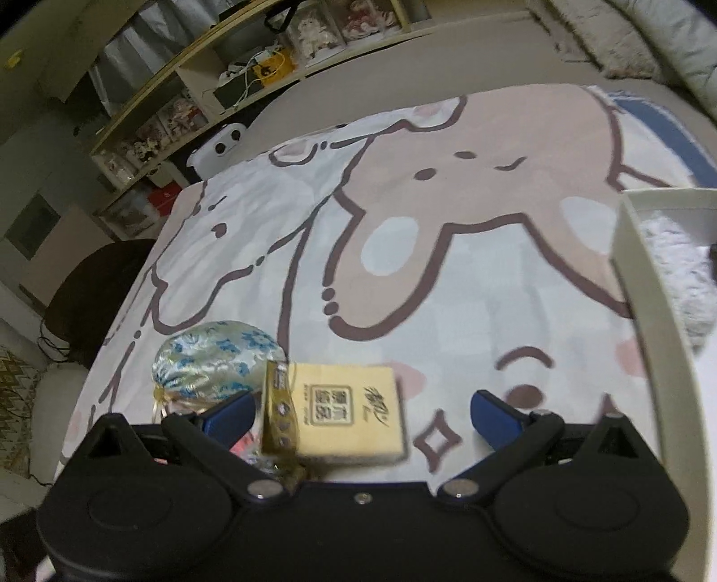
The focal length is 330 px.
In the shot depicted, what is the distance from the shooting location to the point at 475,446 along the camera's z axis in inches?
6.39

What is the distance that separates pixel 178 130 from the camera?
1010 mm

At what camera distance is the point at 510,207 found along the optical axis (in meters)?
0.243

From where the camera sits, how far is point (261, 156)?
47.6 centimetres

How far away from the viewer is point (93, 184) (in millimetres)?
1204

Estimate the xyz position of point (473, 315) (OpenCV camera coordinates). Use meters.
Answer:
(0.069, 0.003, 0.207)

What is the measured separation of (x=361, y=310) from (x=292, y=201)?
0.660 feet

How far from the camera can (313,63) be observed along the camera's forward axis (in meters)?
0.794

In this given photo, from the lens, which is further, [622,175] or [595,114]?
[595,114]

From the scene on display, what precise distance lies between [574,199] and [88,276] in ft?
4.129

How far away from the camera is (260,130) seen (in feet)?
2.055

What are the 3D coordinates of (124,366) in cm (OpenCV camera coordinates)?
(-28.5, 6.5, 31.6)

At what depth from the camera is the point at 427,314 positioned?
0.220 meters

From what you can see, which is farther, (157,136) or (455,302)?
(157,136)

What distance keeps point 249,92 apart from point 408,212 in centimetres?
96.4

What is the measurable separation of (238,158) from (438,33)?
61.9 cm

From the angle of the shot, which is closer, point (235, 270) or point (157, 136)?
point (235, 270)

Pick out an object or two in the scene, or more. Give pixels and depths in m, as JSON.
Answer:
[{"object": "white open box", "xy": [636, 277], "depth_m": 0.143}, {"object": "yellow box", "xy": [350, 412], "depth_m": 0.168}, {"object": "pouch", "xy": [214, 357], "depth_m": 0.198}]
